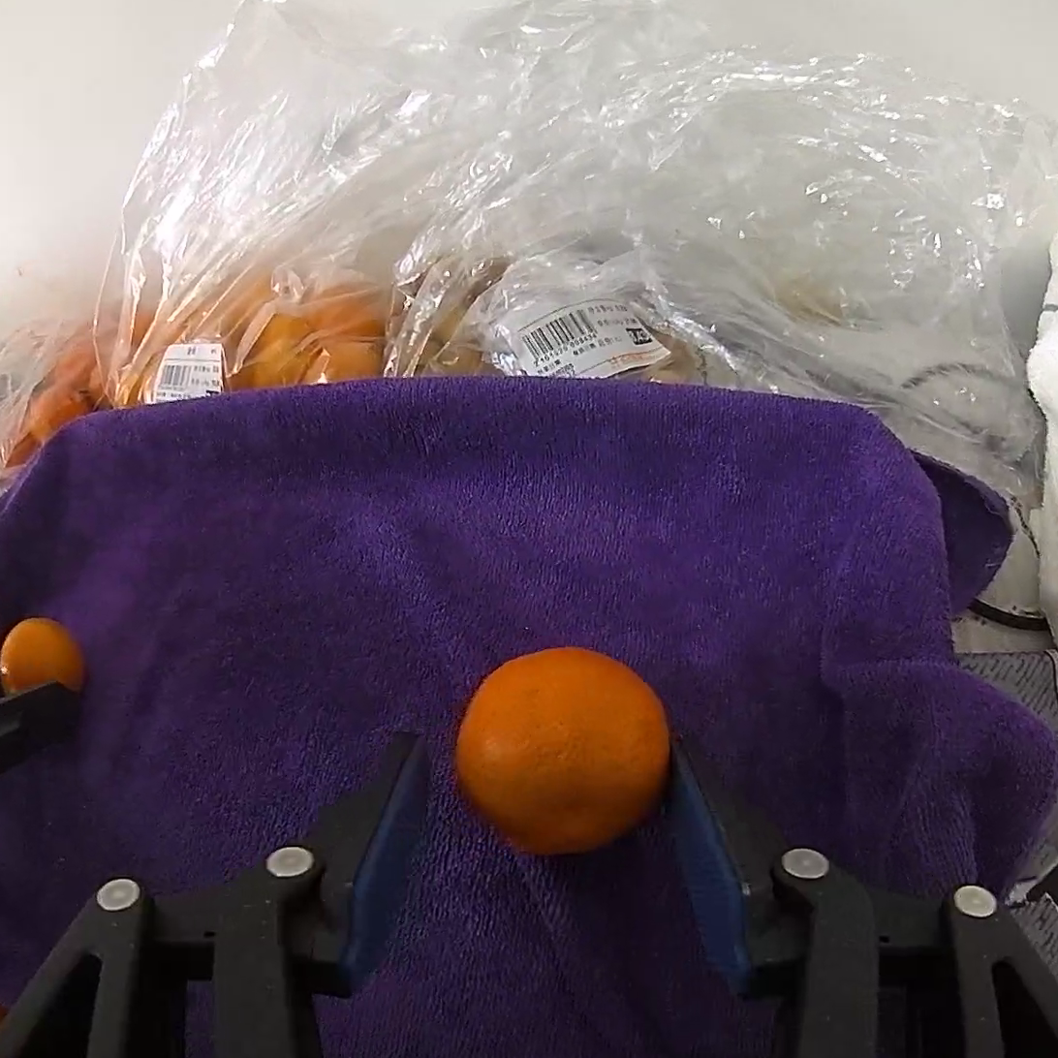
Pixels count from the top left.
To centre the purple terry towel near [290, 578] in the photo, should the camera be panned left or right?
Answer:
left
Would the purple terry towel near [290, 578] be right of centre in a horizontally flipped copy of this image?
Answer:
yes
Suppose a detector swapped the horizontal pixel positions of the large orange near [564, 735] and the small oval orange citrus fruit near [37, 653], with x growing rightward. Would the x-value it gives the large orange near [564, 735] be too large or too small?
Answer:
too small
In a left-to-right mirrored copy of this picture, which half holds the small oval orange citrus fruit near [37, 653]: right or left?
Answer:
right
